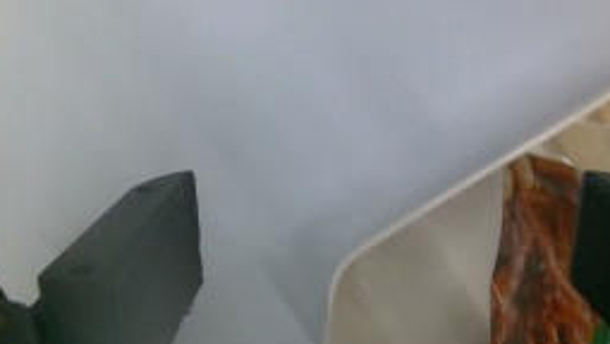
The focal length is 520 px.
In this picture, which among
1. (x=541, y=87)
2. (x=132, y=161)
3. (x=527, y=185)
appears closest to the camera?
(x=527, y=185)

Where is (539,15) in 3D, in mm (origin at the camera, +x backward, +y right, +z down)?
(-255, 119, -80)

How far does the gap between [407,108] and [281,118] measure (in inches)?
2.58

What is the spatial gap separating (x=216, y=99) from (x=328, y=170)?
69mm

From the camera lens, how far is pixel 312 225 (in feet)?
0.91

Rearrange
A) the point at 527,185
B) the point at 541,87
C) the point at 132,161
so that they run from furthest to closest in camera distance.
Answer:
the point at 132,161, the point at 541,87, the point at 527,185

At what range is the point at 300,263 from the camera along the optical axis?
0.915 feet

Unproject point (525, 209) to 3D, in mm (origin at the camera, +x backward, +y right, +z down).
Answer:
(-232, 101, 17)

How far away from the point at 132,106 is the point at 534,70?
0.21 m

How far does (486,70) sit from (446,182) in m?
0.06

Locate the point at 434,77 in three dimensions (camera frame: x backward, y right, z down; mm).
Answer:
(-263, 67, -49)

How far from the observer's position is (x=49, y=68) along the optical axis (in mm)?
280

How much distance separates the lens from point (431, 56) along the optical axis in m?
0.26

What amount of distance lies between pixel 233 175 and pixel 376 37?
0.10 m

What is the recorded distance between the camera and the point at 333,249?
0.907 feet

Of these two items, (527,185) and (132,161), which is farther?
(132,161)

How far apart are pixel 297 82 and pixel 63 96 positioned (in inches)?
4.87

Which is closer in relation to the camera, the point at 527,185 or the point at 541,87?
the point at 527,185

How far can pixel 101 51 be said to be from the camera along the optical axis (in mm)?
276

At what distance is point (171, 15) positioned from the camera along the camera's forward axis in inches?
10.67

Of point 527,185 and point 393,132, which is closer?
point 527,185

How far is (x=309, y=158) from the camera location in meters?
0.27

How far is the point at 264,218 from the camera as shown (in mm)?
278
